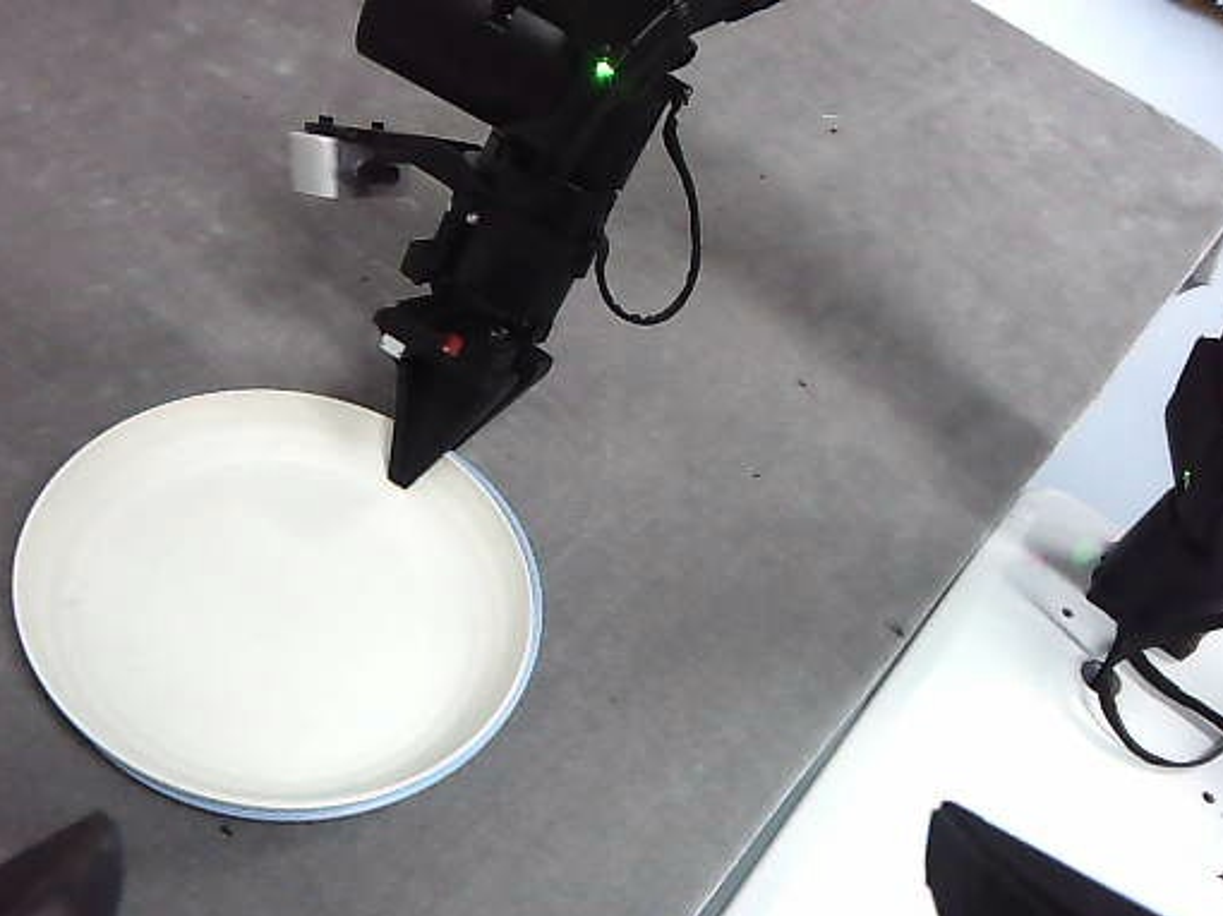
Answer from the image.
The true width of the white plate is 20.9 centimeters.
